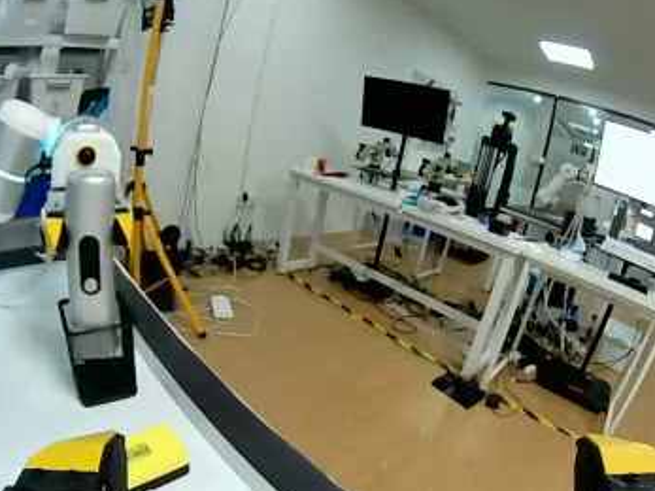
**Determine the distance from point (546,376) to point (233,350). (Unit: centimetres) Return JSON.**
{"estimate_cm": 169.5}

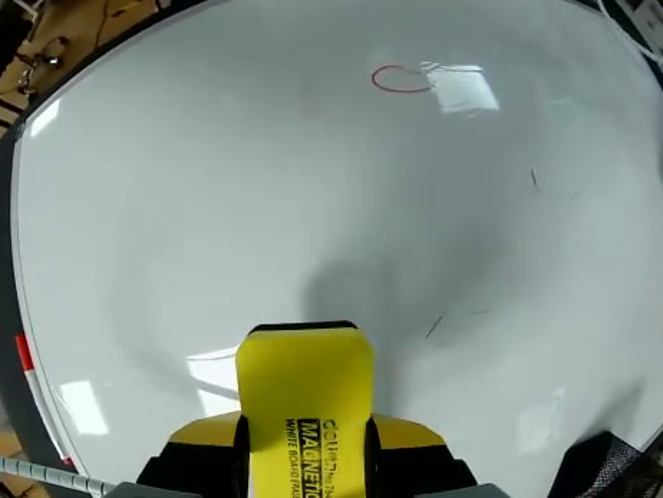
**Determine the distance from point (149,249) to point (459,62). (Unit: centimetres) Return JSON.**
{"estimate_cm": 26.0}

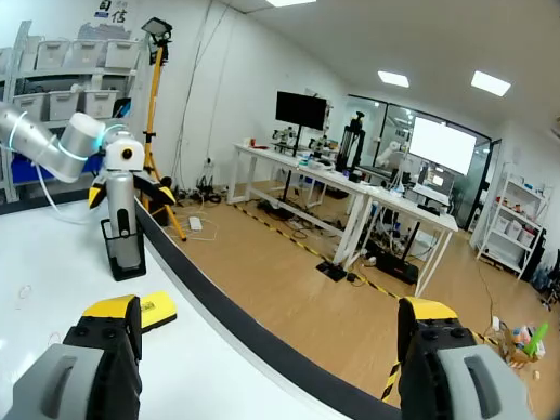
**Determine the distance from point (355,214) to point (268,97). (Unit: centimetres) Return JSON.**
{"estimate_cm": 250.8}

